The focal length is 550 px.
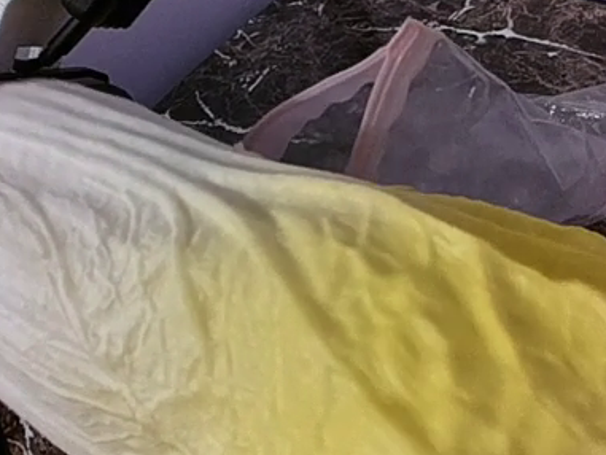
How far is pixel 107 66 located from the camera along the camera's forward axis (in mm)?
653

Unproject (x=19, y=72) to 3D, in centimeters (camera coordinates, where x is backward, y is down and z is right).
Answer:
(-17.5, -5.7, -10.3)

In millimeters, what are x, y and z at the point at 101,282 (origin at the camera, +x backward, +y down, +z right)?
(-101, 10, -39)

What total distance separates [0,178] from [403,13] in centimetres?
53.9

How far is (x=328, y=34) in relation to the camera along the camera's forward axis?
0.601 m

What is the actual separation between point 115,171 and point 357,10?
56.5 cm

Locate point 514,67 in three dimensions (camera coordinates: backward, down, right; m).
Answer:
(-0.449, -0.145, 0.188)

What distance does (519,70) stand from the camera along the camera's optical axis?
1.457ft

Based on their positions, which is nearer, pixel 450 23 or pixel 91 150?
pixel 91 150

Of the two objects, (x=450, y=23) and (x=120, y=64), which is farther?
(x=120, y=64)

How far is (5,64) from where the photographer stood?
169mm

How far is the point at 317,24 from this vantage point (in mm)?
624

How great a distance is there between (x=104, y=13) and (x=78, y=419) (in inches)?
5.19

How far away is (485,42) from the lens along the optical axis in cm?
48.5

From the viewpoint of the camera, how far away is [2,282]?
0.348ft

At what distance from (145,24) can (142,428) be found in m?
0.665

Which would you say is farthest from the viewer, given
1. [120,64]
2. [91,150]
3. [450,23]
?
[120,64]

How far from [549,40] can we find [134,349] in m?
0.481

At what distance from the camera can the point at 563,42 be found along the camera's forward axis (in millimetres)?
443

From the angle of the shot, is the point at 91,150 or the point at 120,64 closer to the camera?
the point at 91,150

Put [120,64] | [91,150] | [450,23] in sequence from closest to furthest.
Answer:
[91,150] → [450,23] → [120,64]

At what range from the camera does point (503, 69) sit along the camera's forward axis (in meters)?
0.453

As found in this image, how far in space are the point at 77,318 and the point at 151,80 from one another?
0.655m
